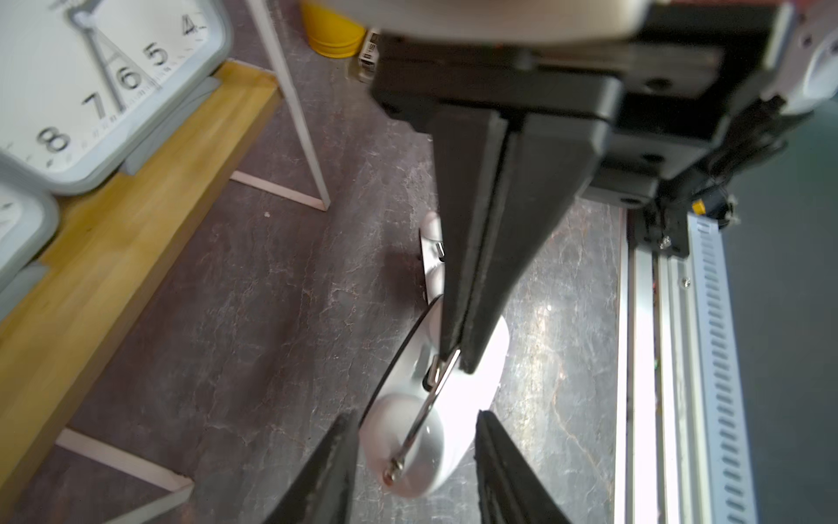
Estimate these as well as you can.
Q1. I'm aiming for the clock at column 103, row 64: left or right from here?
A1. Left.

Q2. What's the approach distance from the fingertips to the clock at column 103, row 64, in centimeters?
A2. 12.5 cm.

